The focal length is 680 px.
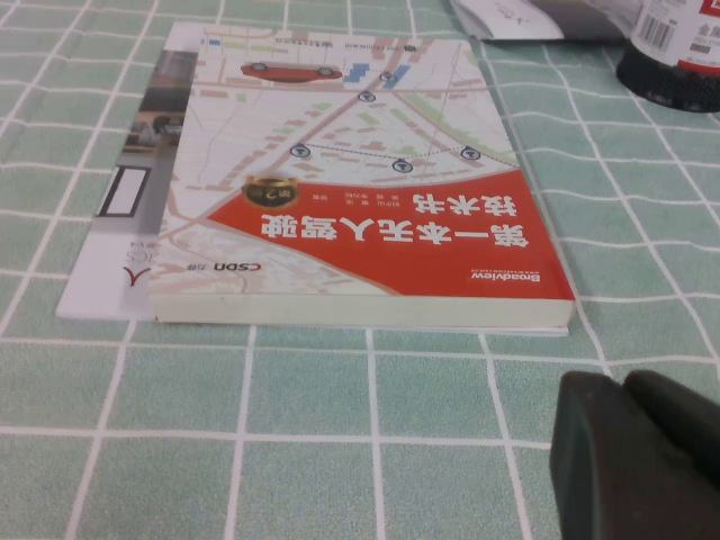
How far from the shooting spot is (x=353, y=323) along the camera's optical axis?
28.7cm

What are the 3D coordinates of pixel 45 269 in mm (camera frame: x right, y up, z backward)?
(-134, 4, -300)

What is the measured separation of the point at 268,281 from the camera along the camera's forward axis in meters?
0.277

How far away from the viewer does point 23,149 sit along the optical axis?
0.367 m

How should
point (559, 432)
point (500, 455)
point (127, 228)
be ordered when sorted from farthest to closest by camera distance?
point (127, 228), point (500, 455), point (559, 432)

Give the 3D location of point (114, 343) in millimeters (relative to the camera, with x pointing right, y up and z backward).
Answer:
(-95, -26, -272)

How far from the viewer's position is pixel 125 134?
1.263ft

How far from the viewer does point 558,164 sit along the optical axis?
39.9 cm

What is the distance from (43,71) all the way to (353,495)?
0.346 m

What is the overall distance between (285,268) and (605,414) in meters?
0.200

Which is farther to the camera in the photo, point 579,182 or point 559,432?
point 579,182

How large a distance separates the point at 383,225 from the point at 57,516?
17.3cm

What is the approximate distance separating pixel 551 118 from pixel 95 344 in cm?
31.4

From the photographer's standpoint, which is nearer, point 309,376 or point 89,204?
point 309,376

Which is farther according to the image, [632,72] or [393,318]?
[632,72]

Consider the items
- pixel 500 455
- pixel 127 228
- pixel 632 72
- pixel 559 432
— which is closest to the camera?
pixel 559 432

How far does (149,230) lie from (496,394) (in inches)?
6.93

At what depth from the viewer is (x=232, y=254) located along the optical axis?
287 millimetres

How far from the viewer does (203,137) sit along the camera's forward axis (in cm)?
35.2

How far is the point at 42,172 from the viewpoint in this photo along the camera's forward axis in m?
0.353

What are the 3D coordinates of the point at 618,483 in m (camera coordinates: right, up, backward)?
(0.029, -0.022, -0.075)

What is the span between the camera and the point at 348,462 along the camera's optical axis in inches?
9.49

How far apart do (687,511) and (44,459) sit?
21.7 centimetres
